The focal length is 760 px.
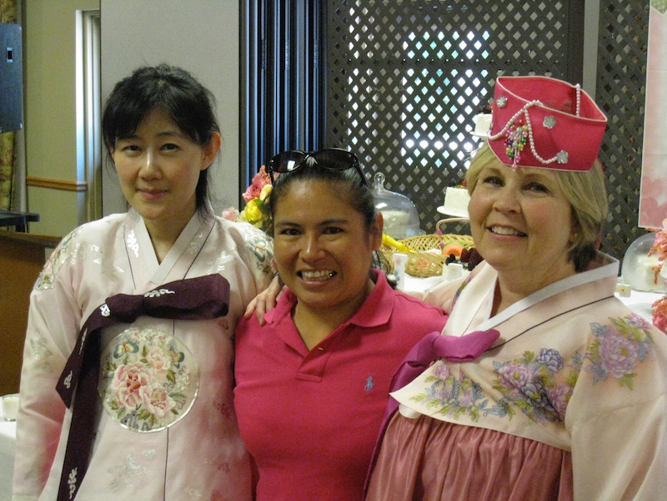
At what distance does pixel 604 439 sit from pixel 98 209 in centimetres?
619

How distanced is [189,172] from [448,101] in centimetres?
326

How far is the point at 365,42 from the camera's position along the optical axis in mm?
4641

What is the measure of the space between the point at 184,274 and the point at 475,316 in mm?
580

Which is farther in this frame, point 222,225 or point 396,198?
point 396,198

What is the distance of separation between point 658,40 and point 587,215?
2164mm

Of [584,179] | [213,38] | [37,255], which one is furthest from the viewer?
[213,38]

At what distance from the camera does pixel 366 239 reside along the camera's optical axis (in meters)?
1.41

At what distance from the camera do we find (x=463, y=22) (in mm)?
4438

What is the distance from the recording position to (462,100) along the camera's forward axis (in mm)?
4906

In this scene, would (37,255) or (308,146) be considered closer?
(37,255)

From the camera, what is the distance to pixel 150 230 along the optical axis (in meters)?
1.53

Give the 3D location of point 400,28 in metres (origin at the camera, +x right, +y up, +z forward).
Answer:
(0.41, 1.34, 4.57)

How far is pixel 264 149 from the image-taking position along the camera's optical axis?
181 inches

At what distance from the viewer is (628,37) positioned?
12.7ft

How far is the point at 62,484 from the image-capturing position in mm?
1425

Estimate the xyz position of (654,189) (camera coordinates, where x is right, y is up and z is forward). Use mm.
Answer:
(1217, 229, 2871)

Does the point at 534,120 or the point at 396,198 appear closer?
the point at 534,120

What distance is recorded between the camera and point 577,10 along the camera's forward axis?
411 cm

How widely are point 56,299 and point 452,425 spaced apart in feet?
2.63

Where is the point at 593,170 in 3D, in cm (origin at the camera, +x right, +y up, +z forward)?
(38, 12, 111)

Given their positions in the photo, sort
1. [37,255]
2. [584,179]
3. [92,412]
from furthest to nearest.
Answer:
[37,255] → [92,412] → [584,179]

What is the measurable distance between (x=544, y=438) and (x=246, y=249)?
0.75 meters
